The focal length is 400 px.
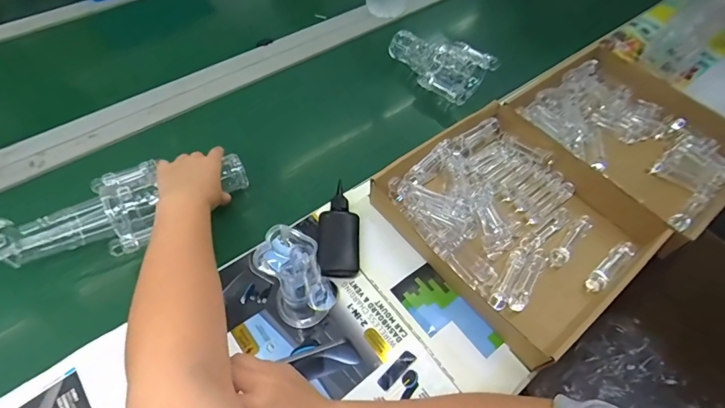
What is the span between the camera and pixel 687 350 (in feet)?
2.959

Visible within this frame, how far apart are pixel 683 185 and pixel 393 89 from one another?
0.652m

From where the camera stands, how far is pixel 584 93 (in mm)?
683

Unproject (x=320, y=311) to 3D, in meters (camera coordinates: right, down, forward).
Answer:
(-0.052, 0.134, 0.493)

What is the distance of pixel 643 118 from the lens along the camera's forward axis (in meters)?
0.654

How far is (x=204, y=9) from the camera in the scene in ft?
3.485

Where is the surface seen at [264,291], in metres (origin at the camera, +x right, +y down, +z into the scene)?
(-0.124, 0.110, 0.501)

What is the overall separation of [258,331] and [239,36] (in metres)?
0.987

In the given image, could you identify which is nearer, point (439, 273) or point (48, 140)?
point (439, 273)

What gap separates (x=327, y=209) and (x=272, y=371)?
0.242 metres

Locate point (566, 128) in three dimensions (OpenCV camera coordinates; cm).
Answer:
(30.8, -11.4, 59.9)

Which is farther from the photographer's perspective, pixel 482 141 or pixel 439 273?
pixel 482 141

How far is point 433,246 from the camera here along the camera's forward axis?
0.505 metres

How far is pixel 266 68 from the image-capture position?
3.321 feet

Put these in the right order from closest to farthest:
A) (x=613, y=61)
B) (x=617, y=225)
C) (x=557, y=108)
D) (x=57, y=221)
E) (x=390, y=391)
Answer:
1. (x=390, y=391)
2. (x=57, y=221)
3. (x=617, y=225)
4. (x=557, y=108)
5. (x=613, y=61)

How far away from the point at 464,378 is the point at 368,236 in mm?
213

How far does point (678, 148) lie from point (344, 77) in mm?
740

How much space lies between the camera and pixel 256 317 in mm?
485

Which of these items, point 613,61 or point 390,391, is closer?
point 390,391

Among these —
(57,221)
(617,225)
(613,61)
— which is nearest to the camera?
(57,221)

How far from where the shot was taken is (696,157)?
2.006 feet

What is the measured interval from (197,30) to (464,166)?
0.875 m

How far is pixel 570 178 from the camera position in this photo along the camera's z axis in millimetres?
586
